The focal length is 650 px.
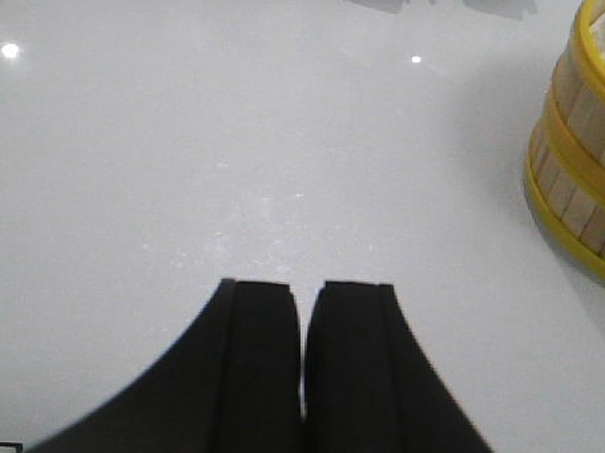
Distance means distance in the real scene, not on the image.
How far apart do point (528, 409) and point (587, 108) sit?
0.178 meters

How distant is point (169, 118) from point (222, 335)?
1.472 ft

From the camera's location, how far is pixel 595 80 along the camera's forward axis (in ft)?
1.210

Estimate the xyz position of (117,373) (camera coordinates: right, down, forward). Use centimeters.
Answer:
(-10.7, 8.5, 38.6)

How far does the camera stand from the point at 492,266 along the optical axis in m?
0.437

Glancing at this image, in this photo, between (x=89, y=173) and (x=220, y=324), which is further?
(x=89, y=173)

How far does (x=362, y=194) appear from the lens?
18.69 inches

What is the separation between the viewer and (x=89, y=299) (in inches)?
16.41

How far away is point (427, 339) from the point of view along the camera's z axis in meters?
0.403

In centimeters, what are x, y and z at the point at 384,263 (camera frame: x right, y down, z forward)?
(5.5, 2.5, 43.6)

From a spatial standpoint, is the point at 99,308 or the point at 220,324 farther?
the point at 99,308

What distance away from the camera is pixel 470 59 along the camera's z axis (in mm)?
580

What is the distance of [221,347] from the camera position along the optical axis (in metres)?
0.094

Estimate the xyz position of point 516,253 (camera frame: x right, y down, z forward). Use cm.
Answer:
(14.5, 1.8, 44.3)

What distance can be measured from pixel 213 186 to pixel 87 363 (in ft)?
0.498

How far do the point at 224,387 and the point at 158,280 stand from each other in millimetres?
350

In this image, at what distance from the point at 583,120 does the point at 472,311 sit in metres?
0.135

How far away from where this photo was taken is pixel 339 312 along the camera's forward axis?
108 millimetres

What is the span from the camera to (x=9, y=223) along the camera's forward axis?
0.454 metres

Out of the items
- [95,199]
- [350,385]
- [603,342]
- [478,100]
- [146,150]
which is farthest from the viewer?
[478,100]

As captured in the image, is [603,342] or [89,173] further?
[89,173]

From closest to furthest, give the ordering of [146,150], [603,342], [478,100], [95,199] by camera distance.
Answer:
[603,342] → [95,199] → [146,150] → [478,100]

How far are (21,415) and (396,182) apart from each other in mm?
286
